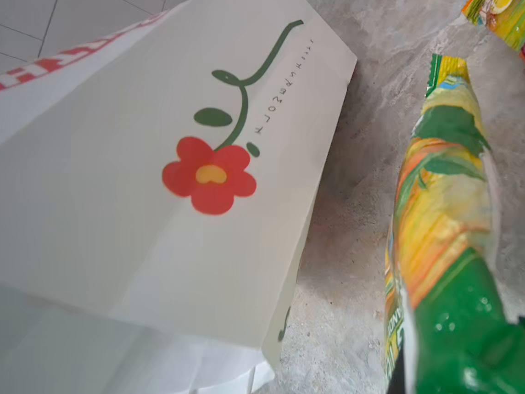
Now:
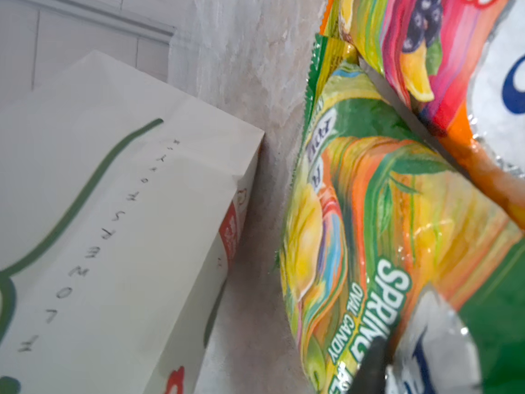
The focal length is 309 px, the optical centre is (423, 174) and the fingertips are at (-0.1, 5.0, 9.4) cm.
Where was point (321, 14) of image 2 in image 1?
out of view
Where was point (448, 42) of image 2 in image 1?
out of view
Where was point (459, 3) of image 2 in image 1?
out of view
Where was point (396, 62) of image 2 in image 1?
out of view
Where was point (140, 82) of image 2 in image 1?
out of view
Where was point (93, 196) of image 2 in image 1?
[278, 56]
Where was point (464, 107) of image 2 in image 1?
out of view
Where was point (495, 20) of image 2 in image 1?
out of view
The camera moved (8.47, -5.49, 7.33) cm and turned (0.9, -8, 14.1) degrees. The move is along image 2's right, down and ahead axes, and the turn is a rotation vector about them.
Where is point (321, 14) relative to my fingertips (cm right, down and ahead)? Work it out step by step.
Match in image 1: out of view, so can't triangulate
Depth by eye ≈ 20.1 cm
Right of the camera ≈ -6.6 cm
Down from the camera ≈ -9.8 cm
Offset = (right, down, depth) − fingertips = (-6.6, -9.8, 20.1) − (-0.1, 5.0, 9.4) = (-6.5, -14.8, 10.7) cm
Would the fingertips close on that exact spot? no
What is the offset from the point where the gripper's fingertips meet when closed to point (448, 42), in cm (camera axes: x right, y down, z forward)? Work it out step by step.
Match in image 1: out of view, so can't triangulate
Depth by eye ≈ 8.5 cm
Right of the camera ≈ 0.7 cm
Down from the camera ≈ -3.4 cm
Offset = (right, down, depth) − fingertips = (0.7, -3.4, 8.5) − (-0.1, 5.0, 9.4) = (0.8, -8.4, -0.9) cm
Would the fingertips close on that exact spot? no
